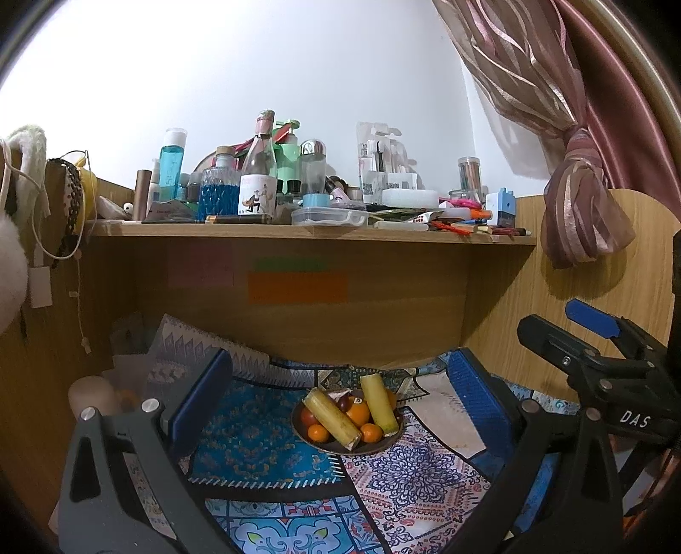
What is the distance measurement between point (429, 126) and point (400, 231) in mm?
430

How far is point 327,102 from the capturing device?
0.503 m

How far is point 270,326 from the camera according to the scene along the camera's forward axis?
0.524 metres

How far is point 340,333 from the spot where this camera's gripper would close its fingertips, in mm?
441

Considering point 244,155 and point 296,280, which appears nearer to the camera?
point 244,155

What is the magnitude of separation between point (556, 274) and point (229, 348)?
1.916 ft

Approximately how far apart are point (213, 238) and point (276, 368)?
0.940ft

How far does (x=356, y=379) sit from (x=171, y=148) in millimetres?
594

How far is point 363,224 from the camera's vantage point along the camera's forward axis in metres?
0.319

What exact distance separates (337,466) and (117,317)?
46.0 cm

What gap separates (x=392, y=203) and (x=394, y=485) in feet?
1.352

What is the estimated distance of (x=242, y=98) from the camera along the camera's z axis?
456mm

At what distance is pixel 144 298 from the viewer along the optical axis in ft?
1.461

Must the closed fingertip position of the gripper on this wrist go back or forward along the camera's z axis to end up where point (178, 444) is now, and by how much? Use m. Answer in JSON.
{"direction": "back", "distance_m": 0.077}

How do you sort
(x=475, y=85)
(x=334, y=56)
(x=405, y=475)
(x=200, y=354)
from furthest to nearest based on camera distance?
(x=475, y=85) > (x=334, y=56) > (x=200, y=354) > (x=405, y=475)

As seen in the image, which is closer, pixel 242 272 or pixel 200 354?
pixel 200 354

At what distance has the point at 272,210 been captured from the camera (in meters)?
0.327

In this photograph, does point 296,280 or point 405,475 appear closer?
point 405,475

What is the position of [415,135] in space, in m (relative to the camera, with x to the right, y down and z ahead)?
(0.185, -0.343, 0.562)

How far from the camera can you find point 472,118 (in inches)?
23.14

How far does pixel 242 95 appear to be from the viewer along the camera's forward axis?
45.4 cm

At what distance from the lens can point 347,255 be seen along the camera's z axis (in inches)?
21.35

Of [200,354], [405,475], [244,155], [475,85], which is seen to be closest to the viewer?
[405,475]

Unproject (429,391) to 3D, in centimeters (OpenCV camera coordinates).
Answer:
(20.7, 27.0, 53.6)

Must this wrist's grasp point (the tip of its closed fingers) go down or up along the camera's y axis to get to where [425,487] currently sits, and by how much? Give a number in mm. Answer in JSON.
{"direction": "down", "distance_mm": 255}

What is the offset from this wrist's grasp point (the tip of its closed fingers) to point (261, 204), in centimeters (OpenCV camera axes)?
(-9.9, -12.4, 18.4)

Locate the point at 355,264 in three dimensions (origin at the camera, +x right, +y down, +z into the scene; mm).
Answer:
(33, -21, 549)
